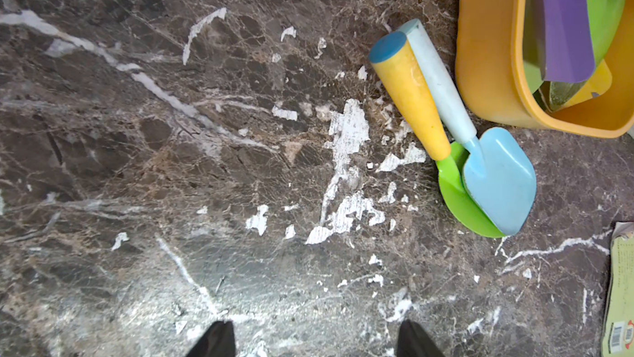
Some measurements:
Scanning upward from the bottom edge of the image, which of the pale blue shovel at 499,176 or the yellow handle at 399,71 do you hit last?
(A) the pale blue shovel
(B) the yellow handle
(B)

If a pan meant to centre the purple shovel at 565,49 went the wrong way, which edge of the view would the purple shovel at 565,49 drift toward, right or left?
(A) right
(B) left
(A)

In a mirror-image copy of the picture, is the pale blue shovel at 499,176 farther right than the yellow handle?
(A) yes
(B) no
(B)

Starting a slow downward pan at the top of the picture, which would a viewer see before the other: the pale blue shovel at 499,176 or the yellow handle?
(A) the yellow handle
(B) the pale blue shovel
(A)

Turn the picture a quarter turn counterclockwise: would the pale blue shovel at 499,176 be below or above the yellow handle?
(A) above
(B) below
(A)

